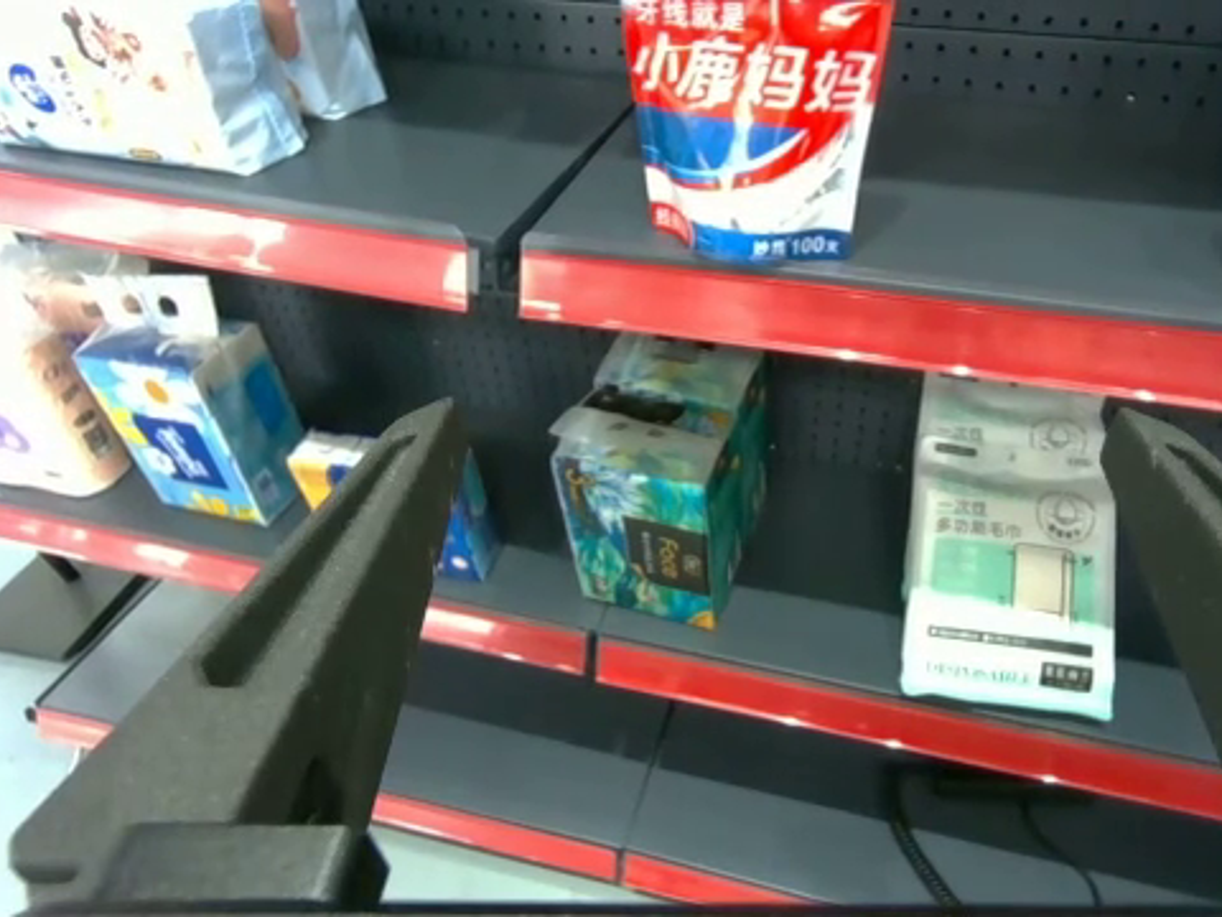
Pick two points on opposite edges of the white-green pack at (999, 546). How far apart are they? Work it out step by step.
True span ≈ 16.8 cm
Edge pixels: (910, 541), (1113, 554)
Span in pixels = √((1113 - 910)² + (554 - 541)²) = 203 px
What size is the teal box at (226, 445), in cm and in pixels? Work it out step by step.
True span ≈ 19.1 cm
Edge pixels: (156, 328), (271, 520)
Span in pixels = √((271 - 156)² + (520 - 328)²) = 224 px
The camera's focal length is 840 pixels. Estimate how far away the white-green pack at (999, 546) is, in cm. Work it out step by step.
Depth = focal length × true span / span in pixels = 840 × 16.8 / 203 = 69.5 cm
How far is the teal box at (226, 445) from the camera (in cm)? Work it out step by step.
Depth = focal length × true span / span in pixels = 840 × 19.1 / 224 = 71.6 cm
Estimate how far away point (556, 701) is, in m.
1.025
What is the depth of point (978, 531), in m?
0.704
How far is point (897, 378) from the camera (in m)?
0.800
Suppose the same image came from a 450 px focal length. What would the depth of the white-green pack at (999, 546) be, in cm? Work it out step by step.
Depth = focal length × true span / span in pixels = 450 × 16.8 / 203 = 37.2 cm
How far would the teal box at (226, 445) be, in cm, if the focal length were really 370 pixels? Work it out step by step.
Depth = focal length × true span / span in pixels = 370 × 19.1 / 224 = 31.5 cm
